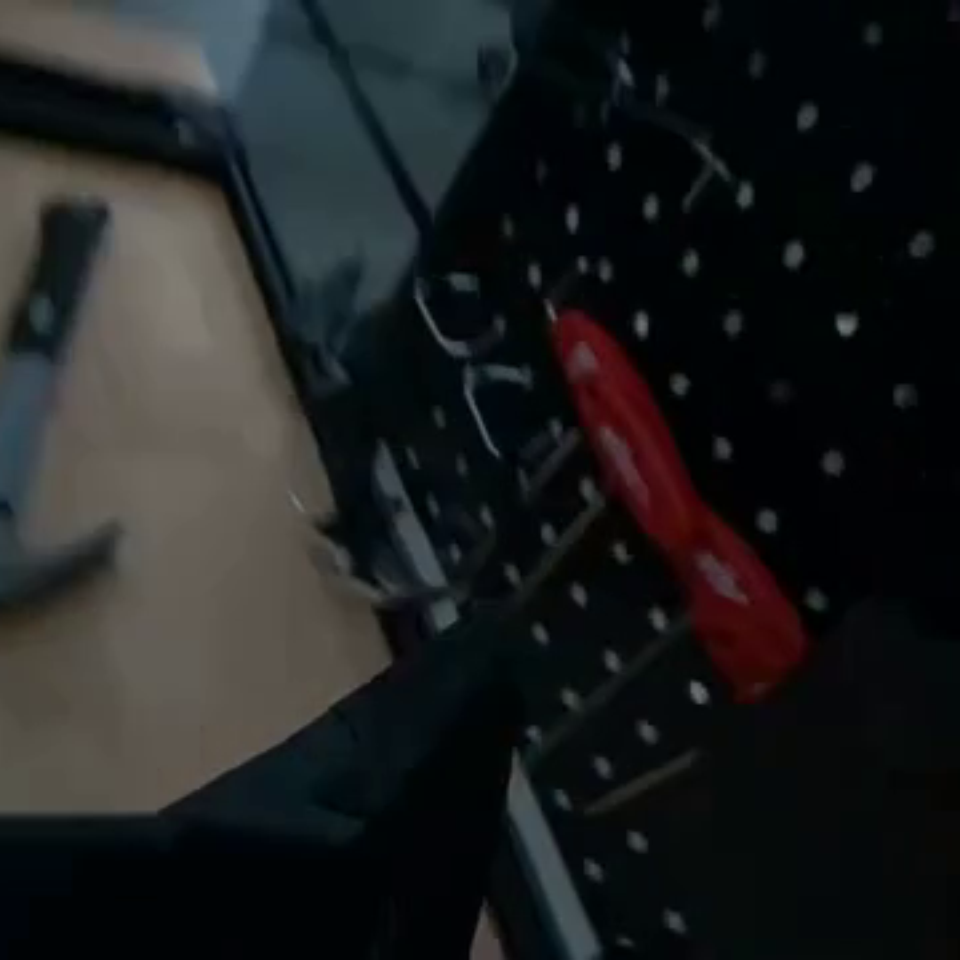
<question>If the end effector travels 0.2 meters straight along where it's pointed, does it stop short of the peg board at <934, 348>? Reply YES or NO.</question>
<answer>NO</answer>
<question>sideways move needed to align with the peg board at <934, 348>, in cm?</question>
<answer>9.4 centimeters right</answer>
